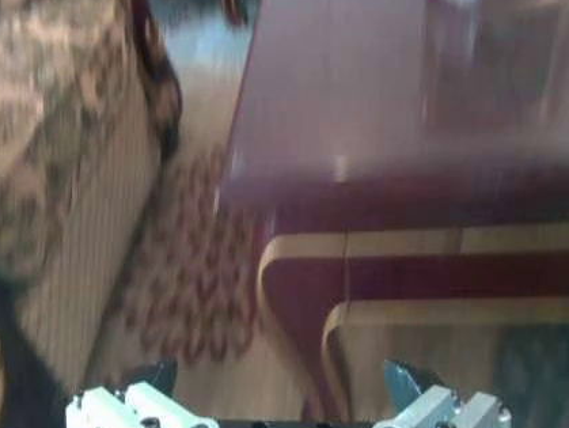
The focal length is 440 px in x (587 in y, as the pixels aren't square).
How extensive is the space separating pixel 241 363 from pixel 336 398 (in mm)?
289

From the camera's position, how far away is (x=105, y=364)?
0.914 metres

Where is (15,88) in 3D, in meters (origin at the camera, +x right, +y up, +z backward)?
(-0.437, 0.153, -0.690)

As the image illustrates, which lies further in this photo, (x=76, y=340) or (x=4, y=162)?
(x=76, y=340)

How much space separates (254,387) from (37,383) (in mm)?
381

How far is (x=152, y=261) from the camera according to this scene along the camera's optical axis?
107.5cm

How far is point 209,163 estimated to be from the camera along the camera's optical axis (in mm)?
1259

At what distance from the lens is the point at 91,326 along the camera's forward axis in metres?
0.843

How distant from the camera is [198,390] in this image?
859 mm

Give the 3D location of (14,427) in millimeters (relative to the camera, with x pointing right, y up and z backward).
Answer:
(-393, -233, -611)

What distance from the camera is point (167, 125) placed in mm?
1178

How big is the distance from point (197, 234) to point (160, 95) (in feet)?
0.977

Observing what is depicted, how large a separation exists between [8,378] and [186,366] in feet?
1.170

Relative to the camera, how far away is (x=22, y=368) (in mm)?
630

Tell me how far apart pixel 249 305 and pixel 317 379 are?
0.350m

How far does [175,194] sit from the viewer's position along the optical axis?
1206 millimetres

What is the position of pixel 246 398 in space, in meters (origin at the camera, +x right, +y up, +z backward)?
(-0.073, -0.265, -0.835)

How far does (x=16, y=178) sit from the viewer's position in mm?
617

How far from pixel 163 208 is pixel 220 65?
0.536 meters
